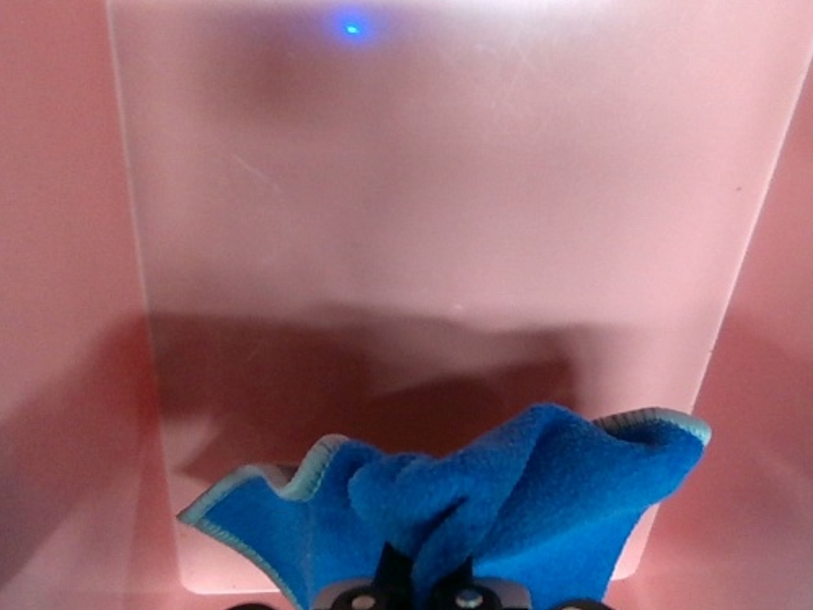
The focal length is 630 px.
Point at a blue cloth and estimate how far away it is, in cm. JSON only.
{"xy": [541, 501], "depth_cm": 14.5}
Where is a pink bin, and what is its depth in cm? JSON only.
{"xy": [403, 183], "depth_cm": 21.2}
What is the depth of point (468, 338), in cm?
24.3
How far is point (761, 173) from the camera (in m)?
0.228
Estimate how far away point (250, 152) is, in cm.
20.0
